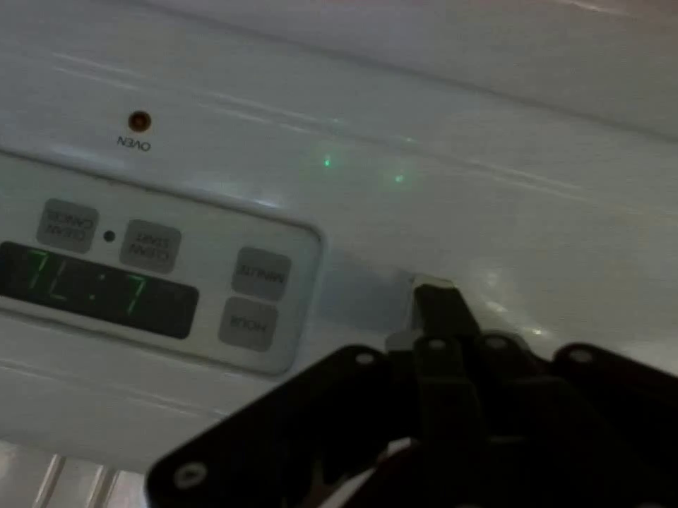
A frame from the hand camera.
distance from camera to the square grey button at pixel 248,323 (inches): 7.1
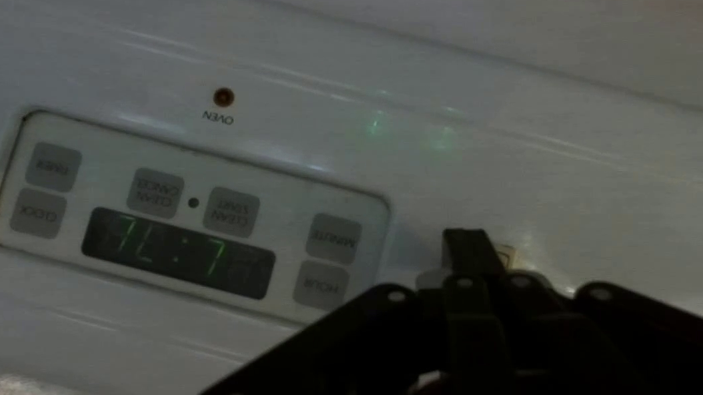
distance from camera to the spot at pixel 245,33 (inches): 7.6
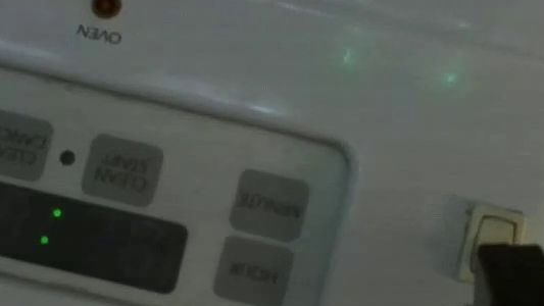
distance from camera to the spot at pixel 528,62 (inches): 7.7
